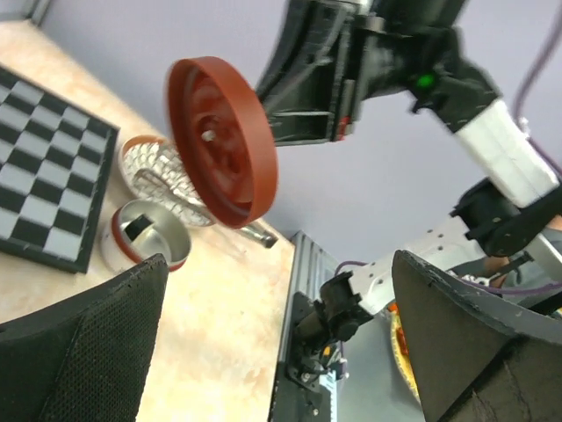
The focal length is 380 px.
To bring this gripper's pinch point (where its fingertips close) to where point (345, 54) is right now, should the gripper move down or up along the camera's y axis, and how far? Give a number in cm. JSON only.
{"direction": "up", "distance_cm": 13.3}

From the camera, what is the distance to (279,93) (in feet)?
0.88

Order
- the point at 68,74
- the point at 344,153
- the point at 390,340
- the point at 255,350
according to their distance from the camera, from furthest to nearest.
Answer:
the point at 390,340 → the point at 344,153 → the point at 68,74 → the point at 255,350

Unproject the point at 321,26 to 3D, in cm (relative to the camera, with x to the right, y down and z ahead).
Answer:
(2.9, -12.9, 26.5)

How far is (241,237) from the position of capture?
2.485 ft

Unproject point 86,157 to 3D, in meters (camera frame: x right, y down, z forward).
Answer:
(-0.291, -0.079, 0.566)

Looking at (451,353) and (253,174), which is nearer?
(451,353)

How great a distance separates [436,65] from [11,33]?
713mm

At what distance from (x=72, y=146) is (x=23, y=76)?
14.4 centimetres

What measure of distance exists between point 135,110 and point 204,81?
2.250 ft

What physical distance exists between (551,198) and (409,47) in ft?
0.93

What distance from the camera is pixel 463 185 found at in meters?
0.84

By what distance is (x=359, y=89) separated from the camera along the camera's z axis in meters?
0.29

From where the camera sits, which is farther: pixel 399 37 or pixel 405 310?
pixel 399 37

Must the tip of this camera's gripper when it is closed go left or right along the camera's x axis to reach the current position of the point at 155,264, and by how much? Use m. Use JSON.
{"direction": "left", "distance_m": 0.044}

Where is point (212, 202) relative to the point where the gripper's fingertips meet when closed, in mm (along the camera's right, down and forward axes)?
(-50, -25, 126)

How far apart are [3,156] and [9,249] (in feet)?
0.45

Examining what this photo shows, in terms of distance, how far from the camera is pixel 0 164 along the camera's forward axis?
0.46 m

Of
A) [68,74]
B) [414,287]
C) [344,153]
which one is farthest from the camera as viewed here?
[344,153]

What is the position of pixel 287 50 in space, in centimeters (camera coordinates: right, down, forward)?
(0.5, -11.8, 27.8)

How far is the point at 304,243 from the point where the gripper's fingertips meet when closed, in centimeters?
77.6

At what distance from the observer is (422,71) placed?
0.34m

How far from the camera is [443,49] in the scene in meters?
0.33

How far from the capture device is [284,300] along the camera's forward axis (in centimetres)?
72.4

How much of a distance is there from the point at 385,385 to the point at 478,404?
776 millimetres

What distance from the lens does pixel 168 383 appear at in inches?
17.81

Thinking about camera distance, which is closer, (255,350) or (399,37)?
(399,37)
